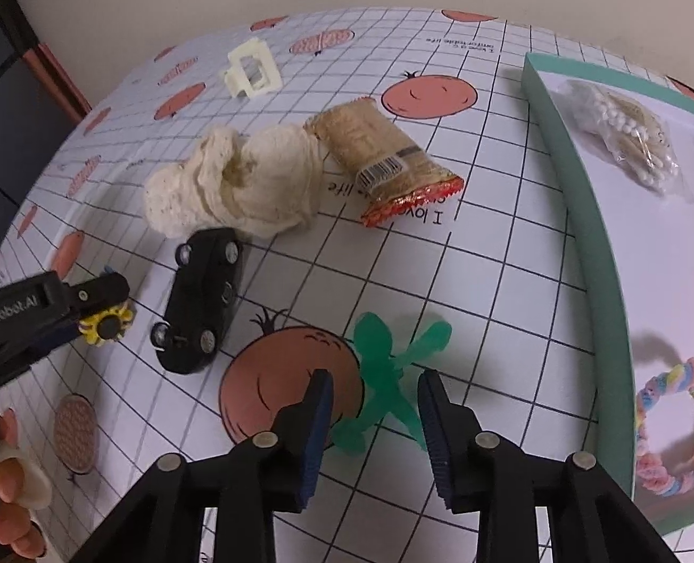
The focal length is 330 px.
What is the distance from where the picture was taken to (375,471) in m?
0.11

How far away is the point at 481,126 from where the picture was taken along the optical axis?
0.588 feet

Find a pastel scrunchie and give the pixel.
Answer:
(677, 428)

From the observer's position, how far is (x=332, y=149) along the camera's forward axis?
167 millimetres

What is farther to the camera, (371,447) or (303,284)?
(303,284)

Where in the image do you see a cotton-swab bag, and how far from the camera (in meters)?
[627,142], 0.123 meters

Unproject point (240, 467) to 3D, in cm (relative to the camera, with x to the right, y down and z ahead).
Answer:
(-2.6, 4.3, 6.6)

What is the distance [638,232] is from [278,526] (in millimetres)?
231

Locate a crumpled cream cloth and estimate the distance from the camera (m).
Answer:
[233,183], 0.163 m

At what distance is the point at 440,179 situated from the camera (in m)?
0.15

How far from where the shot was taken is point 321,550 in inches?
4.01

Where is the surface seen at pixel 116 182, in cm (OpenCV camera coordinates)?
(-23.5, -10.2, 26.0)

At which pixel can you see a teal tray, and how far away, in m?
(585, 215), 0.120 m

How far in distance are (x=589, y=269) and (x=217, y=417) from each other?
18.5cm

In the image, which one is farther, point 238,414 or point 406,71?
point 406,71

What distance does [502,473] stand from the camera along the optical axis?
5.9 centimetres

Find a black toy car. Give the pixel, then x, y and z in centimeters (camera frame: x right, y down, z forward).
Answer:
(201, 301), at (-6.5, 0.9, 13.6)

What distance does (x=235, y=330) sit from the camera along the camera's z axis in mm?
154

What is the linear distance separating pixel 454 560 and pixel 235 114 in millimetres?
332

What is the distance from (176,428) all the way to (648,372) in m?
0.23

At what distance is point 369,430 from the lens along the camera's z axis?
121 mm

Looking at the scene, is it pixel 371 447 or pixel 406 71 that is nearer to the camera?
pixel 371 447

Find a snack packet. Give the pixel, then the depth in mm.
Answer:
(381, 157), 147 mm
